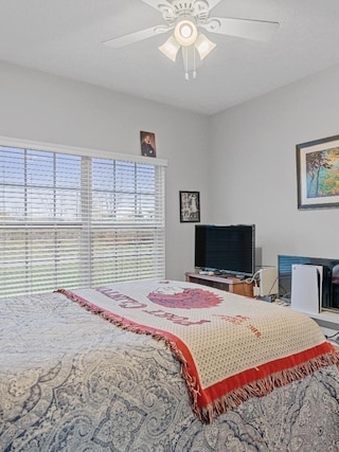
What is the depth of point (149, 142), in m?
3.914
